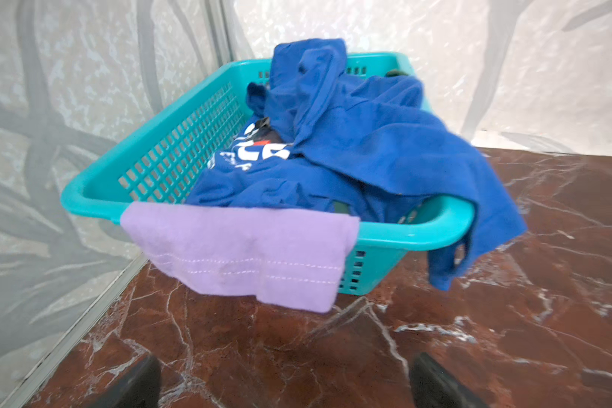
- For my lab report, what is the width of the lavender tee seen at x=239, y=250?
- 4.5 centimetres
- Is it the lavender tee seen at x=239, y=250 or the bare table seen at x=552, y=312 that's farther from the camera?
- the bare table
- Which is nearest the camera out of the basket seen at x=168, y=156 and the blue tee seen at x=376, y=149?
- the blue tee
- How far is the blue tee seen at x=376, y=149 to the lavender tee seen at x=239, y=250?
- 11.5 centimetres
